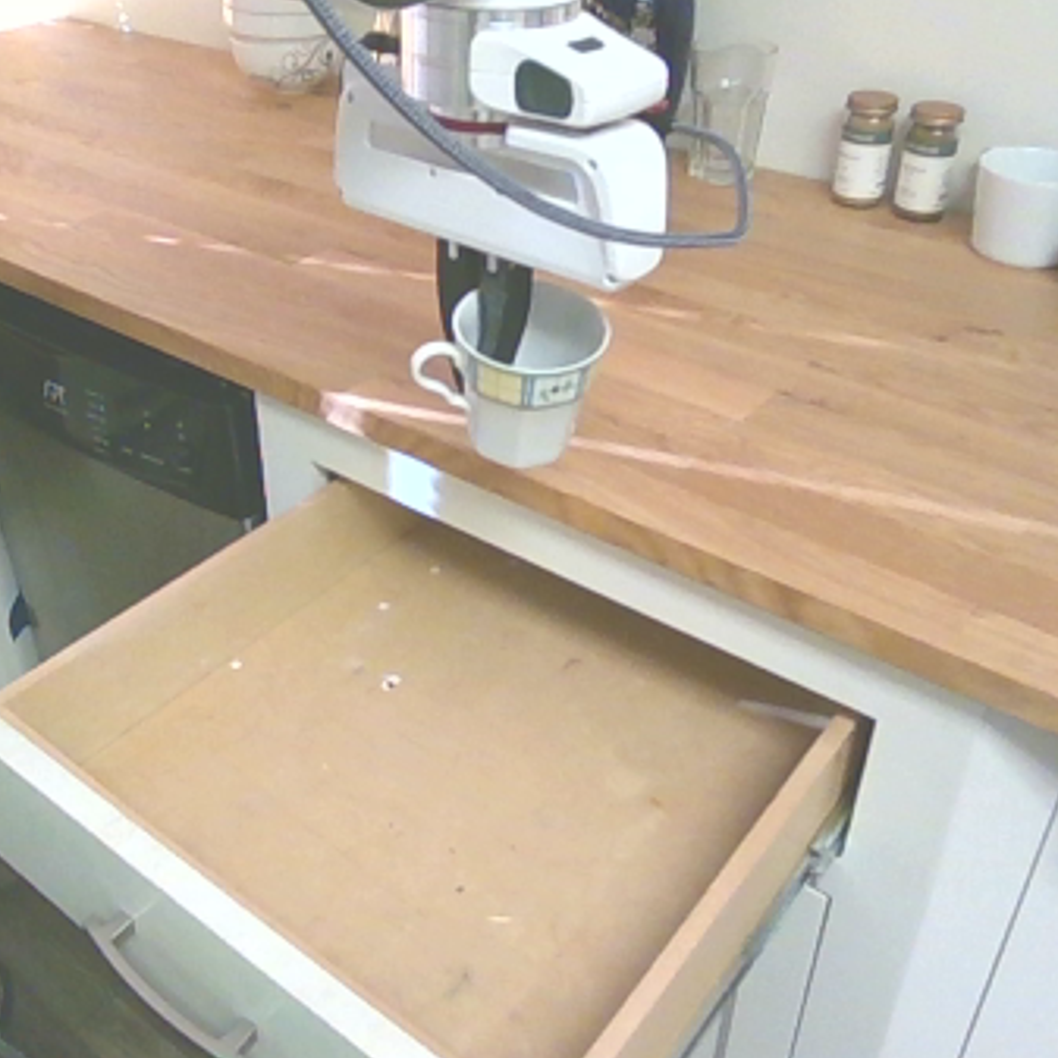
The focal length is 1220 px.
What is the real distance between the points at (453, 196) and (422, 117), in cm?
4.3
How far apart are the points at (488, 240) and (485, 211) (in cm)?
1.5
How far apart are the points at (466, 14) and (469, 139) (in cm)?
7.3
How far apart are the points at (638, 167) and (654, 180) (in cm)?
1.4
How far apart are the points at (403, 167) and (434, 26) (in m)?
0.098
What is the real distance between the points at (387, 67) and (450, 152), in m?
0.065
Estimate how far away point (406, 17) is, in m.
0.585
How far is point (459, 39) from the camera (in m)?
0.564
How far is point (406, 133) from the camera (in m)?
0.646
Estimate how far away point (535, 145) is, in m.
0.585
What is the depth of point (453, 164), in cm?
62.8
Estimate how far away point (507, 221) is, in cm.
61.7
